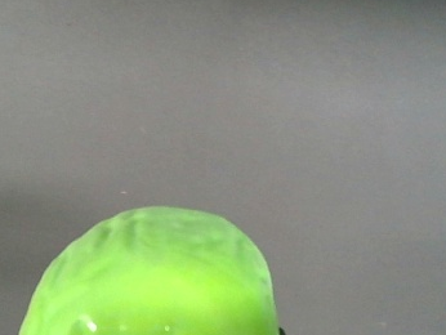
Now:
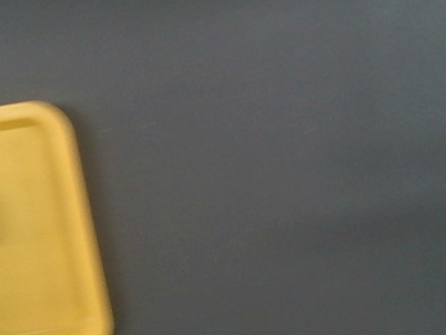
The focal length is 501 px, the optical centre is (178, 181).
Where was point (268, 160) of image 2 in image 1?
[69, 214]
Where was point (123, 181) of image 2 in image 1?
out of view
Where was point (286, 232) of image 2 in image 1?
hidden
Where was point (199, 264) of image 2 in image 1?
out of view
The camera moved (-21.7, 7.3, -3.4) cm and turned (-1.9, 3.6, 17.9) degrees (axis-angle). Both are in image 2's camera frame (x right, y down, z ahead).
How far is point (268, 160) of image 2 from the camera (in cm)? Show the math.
Same point in image 1: (69, 214)
Lens distortion: small
Without the rotation = (69, 214) rotated by (1.9, -3.6, -17.9) degrees = (50, 235)
Parallax in x = 50 − 268 = -218 px
Pixels from centre = 50 − 178 = -128 px
Depth = (focal length × move right − pixels from centre × move ahead) ÷ parallax = (501 × (-21.7) − (-128) × (-3.4)) ÷ (-218) = (-10871.7 − 435.2) ÷ (-218) = -11306.9 ÷ (-218) = 51.9 cm
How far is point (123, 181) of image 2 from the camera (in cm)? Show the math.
Same point in image 1: out of view, so can't triangulate
Estimated depth ≈ 50.5 cm
